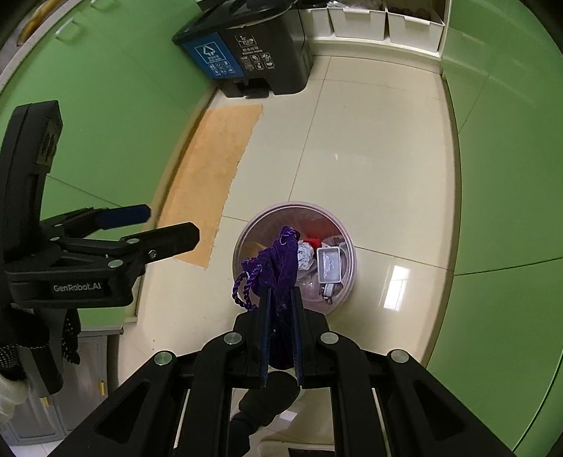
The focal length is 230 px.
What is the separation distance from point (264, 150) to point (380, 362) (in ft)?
2.098

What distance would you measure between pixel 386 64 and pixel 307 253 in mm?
753

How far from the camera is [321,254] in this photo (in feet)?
1.606

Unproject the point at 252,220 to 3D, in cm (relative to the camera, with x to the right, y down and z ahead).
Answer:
(-4.7, -1.4, 36.9)

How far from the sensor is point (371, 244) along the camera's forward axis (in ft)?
1.628

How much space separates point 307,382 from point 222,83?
874 millimetres

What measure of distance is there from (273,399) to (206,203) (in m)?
0.576

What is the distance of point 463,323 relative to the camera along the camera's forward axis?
0.297 meters

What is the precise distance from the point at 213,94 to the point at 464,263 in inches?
39.70

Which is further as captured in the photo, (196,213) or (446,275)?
(196,213)

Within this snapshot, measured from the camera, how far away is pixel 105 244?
0.310 ft

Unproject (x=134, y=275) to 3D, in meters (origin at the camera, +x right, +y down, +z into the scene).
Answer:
(-0.072, 0.022, 0.091)

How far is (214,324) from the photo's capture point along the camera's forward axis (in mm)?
563

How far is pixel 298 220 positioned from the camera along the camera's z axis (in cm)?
43.4

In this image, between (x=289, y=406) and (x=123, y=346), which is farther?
(x=123, y=346)

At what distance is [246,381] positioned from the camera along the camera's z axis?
6.0cm

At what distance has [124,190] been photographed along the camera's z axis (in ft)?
1.845

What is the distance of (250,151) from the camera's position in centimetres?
65.0

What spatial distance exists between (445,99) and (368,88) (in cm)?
27.5

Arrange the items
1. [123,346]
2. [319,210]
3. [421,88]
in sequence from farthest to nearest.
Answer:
[123,346], [421,88], [319,210]

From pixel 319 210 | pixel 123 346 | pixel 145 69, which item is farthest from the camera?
pixel 123 346

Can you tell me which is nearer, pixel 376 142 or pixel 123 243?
pixel 123 243

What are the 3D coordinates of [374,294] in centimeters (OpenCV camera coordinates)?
(21.4, 15.0, 47.0)
